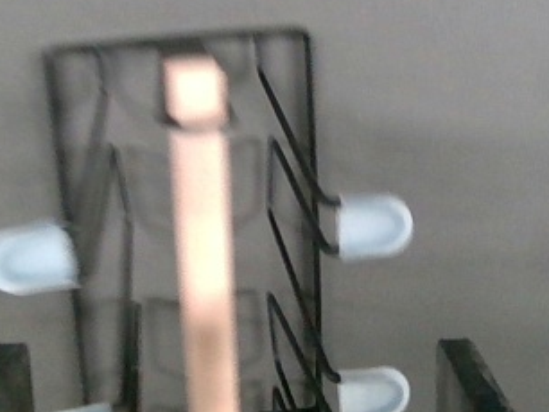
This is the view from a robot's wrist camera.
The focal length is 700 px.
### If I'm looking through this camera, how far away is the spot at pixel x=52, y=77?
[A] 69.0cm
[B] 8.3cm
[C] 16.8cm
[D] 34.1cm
[D]

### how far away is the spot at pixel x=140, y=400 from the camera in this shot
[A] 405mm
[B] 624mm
[A]

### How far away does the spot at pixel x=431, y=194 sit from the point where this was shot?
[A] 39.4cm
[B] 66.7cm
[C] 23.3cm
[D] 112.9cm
[A]

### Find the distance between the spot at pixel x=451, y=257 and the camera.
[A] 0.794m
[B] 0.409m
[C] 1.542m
[B]

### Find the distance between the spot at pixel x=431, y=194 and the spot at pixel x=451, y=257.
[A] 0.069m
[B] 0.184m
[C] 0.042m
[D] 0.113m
[C]

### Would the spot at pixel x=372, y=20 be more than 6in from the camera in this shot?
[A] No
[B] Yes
[B]

